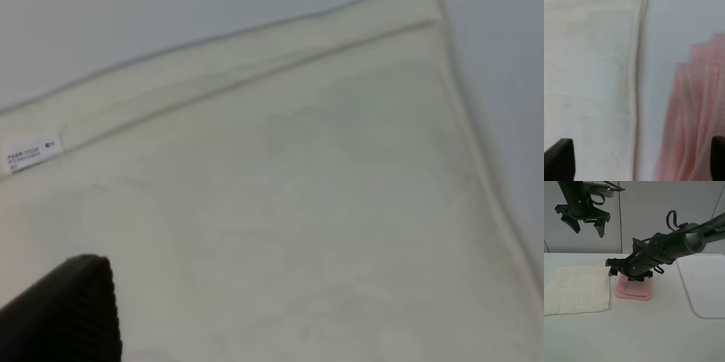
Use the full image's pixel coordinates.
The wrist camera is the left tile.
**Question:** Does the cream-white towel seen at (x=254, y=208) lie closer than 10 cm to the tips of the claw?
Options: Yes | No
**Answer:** No

